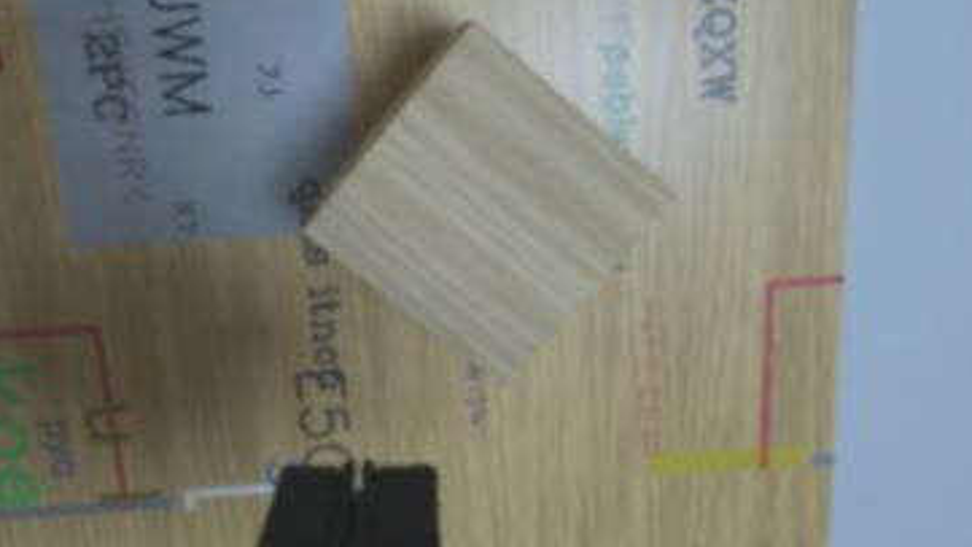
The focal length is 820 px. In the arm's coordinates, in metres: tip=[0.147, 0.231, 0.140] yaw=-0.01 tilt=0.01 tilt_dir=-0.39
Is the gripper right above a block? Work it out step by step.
Block: at (486, 203)
Spot straight below the gripper: (380, 321)
Offset right in the image: about 0.024 m
Offset up in the image: about 0.042 m
Image right, in the arm's axes = (cos(yaw), sin(yaw)) = (cos(-0.01), sin(-0.01)) = (1.000, -0.010)
Image up, in the arm's axes = (-sin(yaw), cos(yaw)) = (0.010, 1.000)
Move = offset right * image right + offset up * image up = 0.024 * (1.000, -0.010) + 0.042 * (0.010, 1.000) = (0.024, 0.042) m
Target = tip + move = (0.147, 0.231) + (0.024, 0.042) = (0.171, 0.273) m
Distance to move = sqrt(0.024^2 + 0.042^2) = 0.048 m
Lined up (within 0.02 m)? 0.048 >= 0.02, so no
